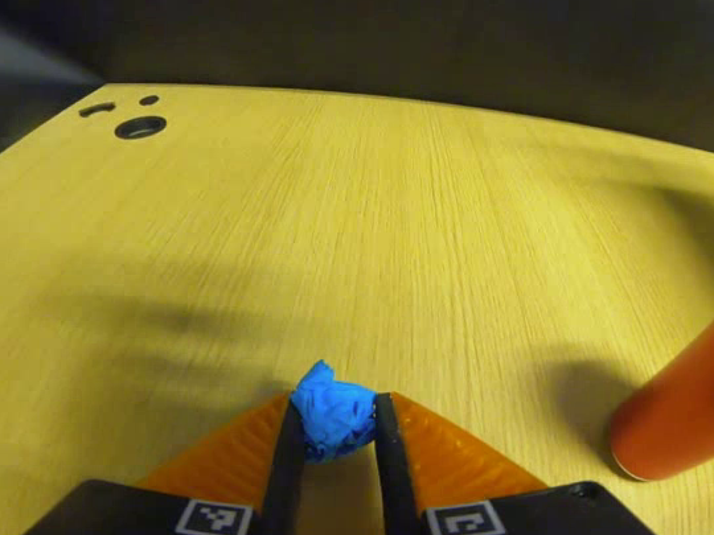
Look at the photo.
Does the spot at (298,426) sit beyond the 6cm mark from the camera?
Yes.
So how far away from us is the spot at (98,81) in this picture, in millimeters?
Around 394mm.
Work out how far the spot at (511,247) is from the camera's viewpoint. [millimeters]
Around 269mm.
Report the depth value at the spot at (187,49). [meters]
Around 0.361m.
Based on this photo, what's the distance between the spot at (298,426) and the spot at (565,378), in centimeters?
Around 14.6cm.
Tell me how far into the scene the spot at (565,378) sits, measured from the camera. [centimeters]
Around 19.7cm.
